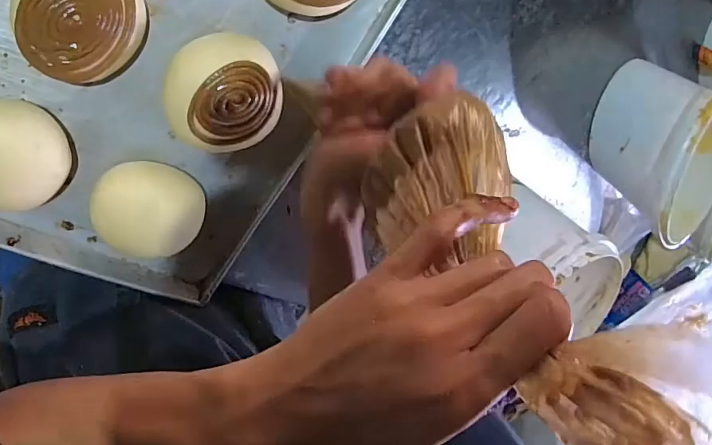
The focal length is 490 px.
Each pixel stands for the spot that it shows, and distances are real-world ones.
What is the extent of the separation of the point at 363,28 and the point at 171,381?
0.329m

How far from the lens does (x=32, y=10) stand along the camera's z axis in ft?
0.804

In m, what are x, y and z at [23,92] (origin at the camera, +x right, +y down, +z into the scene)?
(-0.250, -0.105, 0.306)

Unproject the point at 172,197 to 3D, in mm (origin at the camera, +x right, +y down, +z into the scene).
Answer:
(-143, -20, 365)

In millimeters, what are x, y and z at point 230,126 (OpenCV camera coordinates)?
(-92, -73, 353)

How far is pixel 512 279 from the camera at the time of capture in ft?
0.559

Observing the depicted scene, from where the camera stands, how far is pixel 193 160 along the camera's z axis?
0.414m

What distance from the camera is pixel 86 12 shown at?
0.262m

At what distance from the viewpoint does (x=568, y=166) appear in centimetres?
65.2

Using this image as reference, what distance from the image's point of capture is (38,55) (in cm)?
26.5

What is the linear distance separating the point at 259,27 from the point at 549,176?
45.6cm

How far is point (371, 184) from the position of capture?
236 millimetres

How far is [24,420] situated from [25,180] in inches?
7.25

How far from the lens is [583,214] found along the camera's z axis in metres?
0.725

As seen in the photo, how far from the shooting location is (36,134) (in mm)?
300

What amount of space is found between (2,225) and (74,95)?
0.459 feet
